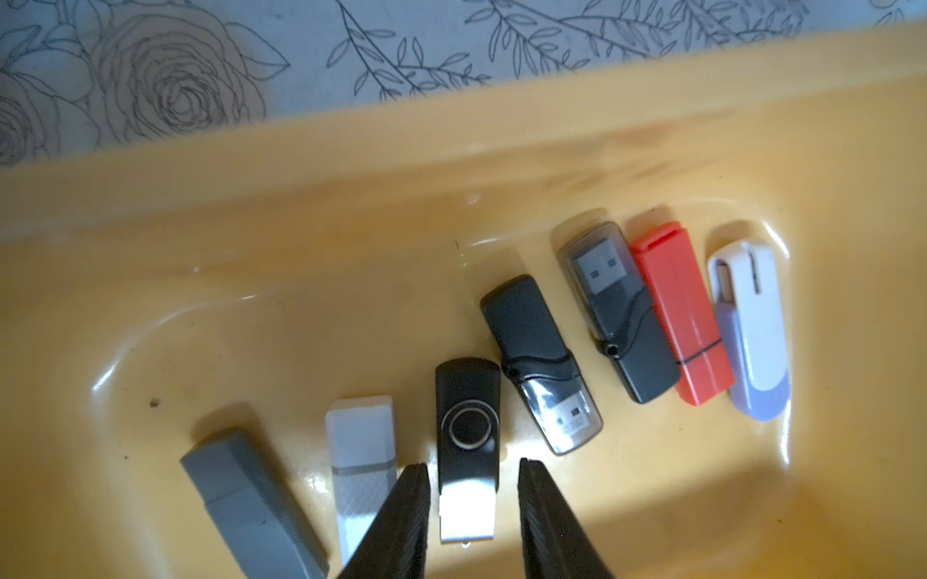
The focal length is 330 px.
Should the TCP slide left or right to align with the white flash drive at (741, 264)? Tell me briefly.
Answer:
Measured against the claw, the white flash drive at (741, 264) lies right.
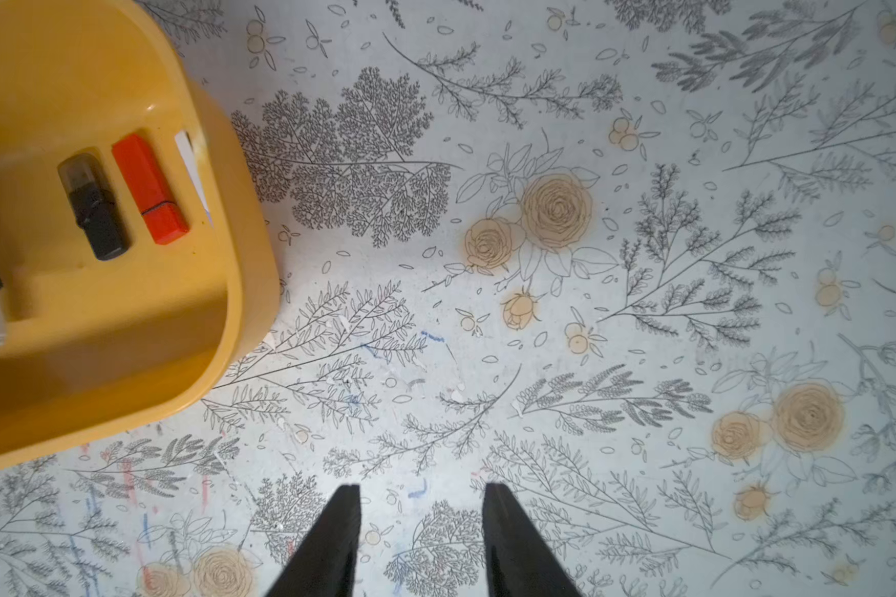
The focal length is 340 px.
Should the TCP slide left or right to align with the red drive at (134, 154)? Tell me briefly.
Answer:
Measured against the claw, the red drive at (134, 154) lies left.
